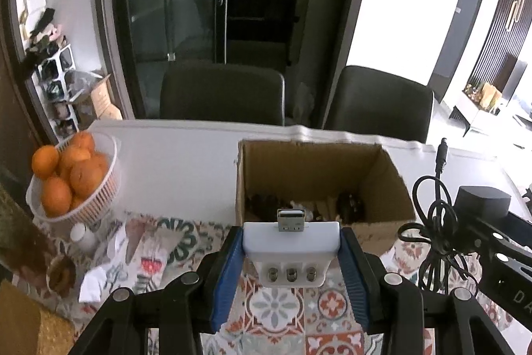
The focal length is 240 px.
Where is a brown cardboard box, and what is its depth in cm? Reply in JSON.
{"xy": [308, 173], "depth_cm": 41.7}
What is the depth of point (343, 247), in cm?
10.5
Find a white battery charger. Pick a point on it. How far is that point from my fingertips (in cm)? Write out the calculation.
Where the fingertips would meet: at (290, 235), depth ≈ 13.1 cm
White battery charger: at (290, 252), depth ≈ 10.4 cm
Forward = object depth - fingertip depth = 10.4 - 13.1 = -2.7 cm
Right of the fingertips ≈ 0.0 cm
Down from the fingertips ≈ 0.1 cm
Distance = √(forward² + right² + down²) = √((-2.7)² + 0.0² + 0.1²) = 2.7 cm
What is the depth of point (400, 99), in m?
0.774
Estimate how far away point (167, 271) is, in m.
0.347
